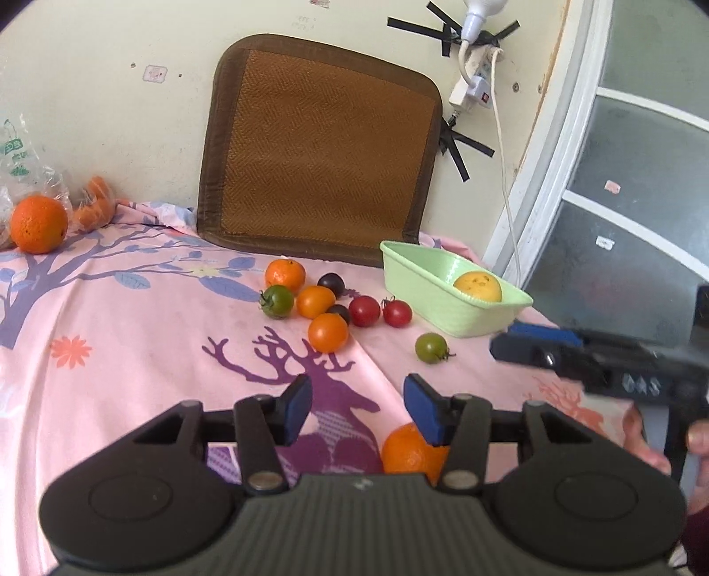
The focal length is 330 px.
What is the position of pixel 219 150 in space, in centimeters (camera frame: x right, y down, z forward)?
(-20.7, -22.2, 40.8)

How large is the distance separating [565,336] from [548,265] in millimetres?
531

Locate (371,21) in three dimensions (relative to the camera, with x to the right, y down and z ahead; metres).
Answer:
(0.013, -0.459, 0.389)

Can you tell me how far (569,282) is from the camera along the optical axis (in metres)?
0.60

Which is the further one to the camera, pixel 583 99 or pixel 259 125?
pixel 583 99

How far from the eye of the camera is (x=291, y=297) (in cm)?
27.6

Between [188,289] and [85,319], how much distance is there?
0.10 meters

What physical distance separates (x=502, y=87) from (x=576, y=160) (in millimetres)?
229

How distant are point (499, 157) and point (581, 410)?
579 millimetres

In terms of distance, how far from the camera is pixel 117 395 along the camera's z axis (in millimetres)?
143

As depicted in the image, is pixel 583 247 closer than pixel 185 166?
No

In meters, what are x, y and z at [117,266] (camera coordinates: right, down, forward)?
(-0.239, -0.037, 0.256)

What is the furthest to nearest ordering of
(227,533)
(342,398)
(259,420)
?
(342,398), (259,420), (227,533)

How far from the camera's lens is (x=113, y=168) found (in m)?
0.35

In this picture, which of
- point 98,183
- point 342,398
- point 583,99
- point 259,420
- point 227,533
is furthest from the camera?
point 583,99

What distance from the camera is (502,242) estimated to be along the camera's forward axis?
739 millimetres

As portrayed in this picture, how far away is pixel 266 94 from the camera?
0.39 meters

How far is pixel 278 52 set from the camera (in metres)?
0.36

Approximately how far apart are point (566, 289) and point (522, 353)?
55.0 cm

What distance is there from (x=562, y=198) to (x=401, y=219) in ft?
1.25

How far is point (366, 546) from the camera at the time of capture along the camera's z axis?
0.140 feet

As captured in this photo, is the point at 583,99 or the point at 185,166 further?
the point at 583,99

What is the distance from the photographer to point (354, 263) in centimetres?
50.2
